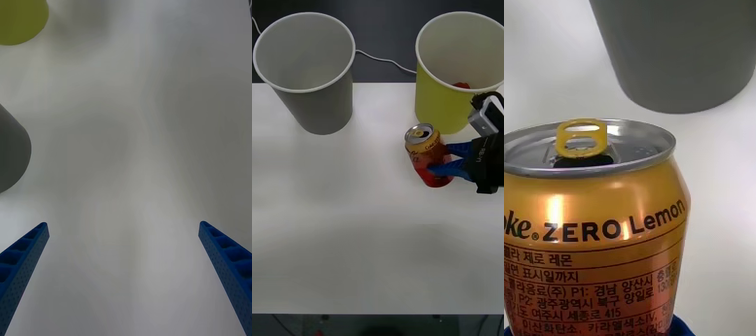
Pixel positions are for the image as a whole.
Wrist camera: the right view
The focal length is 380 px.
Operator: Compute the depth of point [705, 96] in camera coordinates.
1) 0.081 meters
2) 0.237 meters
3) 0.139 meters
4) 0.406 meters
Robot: 4
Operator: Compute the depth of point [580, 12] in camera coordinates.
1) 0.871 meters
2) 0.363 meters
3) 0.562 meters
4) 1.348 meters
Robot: 3
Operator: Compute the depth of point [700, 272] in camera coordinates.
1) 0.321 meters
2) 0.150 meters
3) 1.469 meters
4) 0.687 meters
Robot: 1
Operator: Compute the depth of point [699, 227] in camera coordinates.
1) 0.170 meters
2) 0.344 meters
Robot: 2
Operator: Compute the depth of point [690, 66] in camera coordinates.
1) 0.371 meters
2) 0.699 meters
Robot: 1
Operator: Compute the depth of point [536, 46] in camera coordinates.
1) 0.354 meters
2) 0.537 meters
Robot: 2
